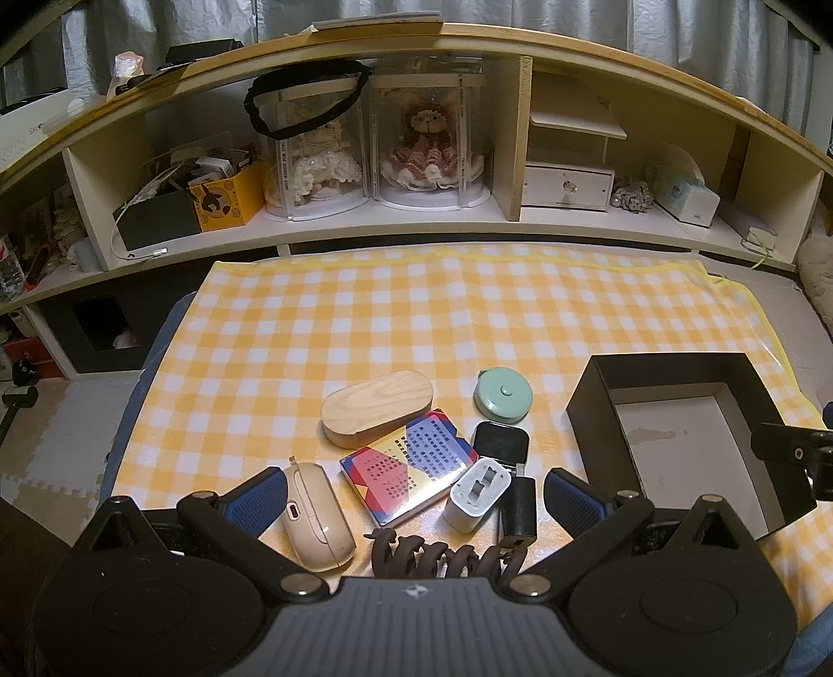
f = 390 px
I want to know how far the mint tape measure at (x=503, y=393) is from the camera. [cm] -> 31.9 centimeters
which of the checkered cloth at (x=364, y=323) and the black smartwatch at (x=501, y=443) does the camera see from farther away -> the checkered cloth
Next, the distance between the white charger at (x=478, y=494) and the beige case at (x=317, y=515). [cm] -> 10.1 centimeters
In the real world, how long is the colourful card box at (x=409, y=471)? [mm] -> 85 millimeters
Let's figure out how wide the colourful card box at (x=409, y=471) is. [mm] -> 60 millimeters
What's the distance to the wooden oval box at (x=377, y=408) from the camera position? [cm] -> 29.8 centimeters
